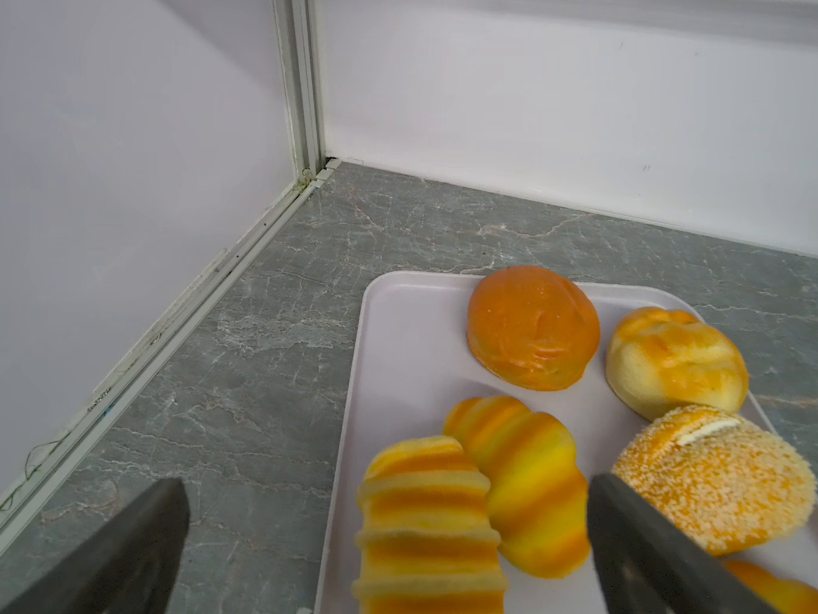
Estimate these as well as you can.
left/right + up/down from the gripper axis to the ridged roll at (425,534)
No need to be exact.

2cm to the right / 8cm down

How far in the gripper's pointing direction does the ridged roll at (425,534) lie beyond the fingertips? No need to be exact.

about 5cm

